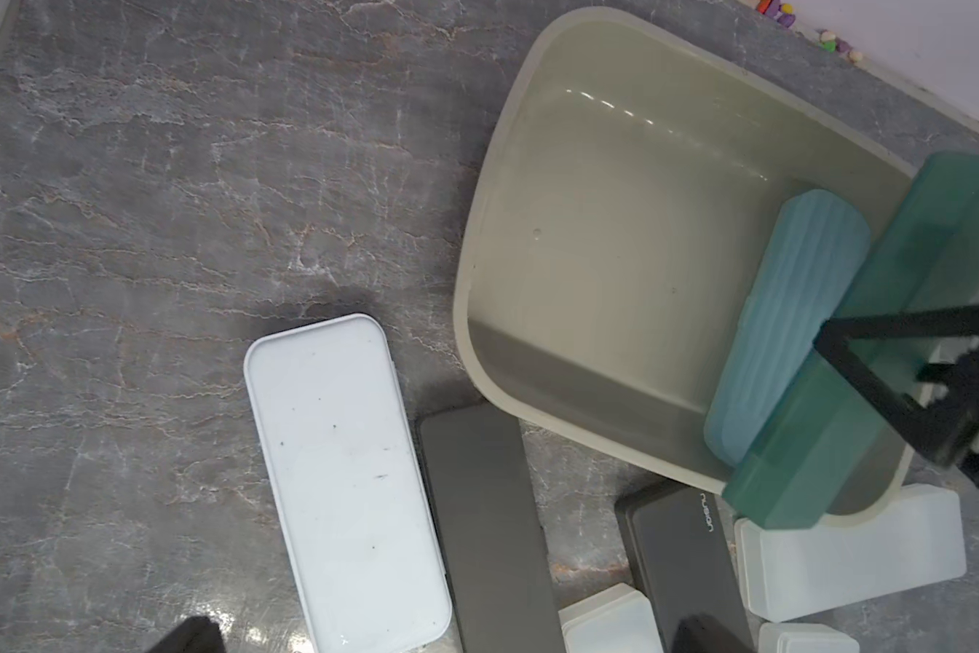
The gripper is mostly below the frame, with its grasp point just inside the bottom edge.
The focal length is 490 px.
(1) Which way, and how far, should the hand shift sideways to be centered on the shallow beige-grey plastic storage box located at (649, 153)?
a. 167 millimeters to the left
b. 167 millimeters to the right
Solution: b
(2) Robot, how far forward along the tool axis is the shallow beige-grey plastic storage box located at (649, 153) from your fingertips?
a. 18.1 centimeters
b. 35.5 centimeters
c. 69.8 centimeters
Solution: b
